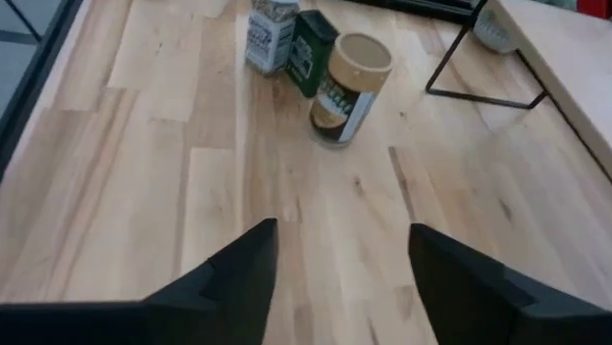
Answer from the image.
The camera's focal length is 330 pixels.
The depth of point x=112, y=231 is 267mm.
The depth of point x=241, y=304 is 67mm.
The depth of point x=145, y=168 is 307mm.
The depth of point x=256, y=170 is 335mm.
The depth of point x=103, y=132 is 318mm.
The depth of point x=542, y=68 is 308mm.
